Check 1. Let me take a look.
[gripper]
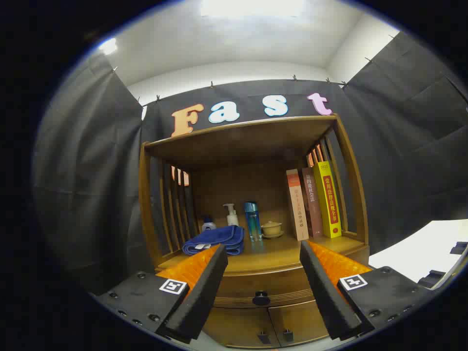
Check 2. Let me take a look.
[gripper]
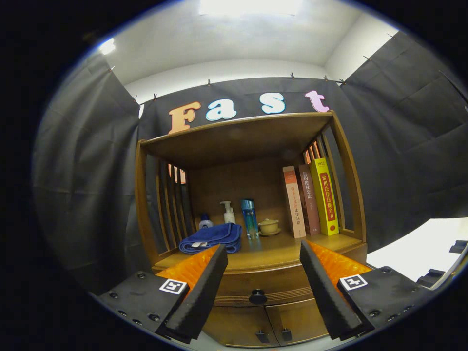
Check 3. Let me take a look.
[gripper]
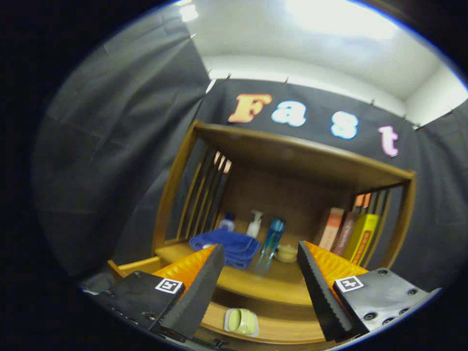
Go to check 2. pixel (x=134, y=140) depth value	121 cm.
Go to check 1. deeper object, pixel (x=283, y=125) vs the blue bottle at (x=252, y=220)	The blue bottle at (x=252, y=220).
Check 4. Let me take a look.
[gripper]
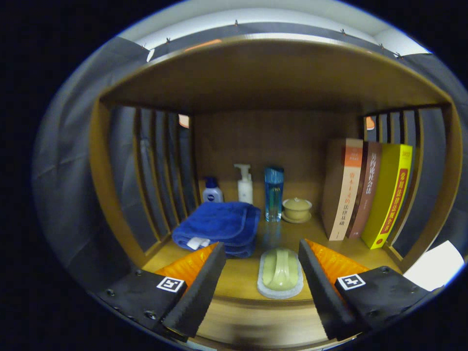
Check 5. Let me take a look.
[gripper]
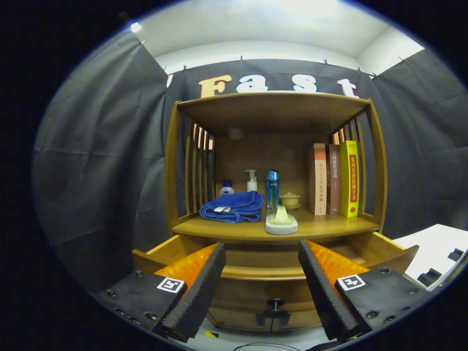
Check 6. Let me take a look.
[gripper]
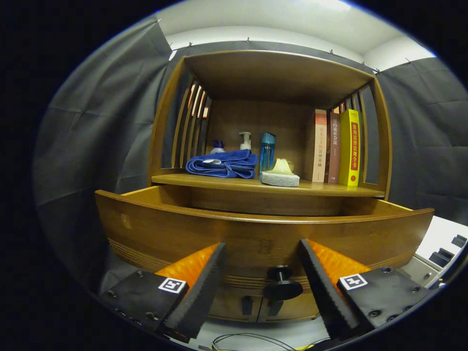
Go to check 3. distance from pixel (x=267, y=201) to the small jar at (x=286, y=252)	26 cm.
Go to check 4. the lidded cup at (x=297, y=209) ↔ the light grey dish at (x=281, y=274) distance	24 cm.
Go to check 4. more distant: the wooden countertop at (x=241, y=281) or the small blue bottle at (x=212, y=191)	The small blue bottle.
